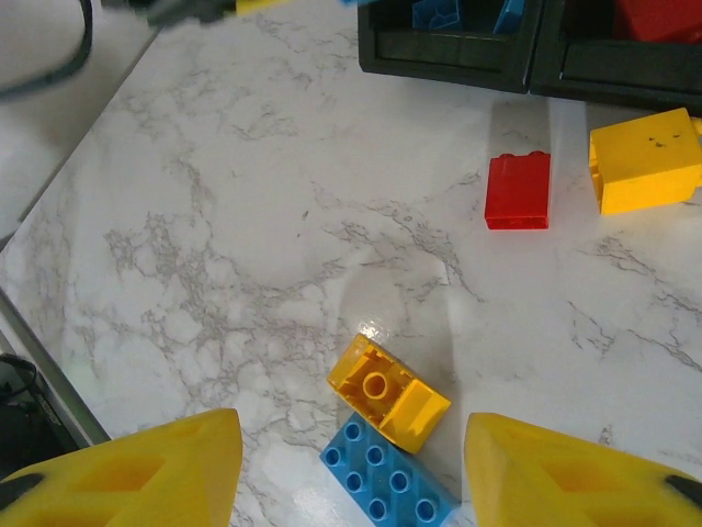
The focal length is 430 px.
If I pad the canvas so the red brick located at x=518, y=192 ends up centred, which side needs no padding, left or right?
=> left
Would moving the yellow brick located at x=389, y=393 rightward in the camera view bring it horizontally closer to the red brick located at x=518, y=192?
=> yes
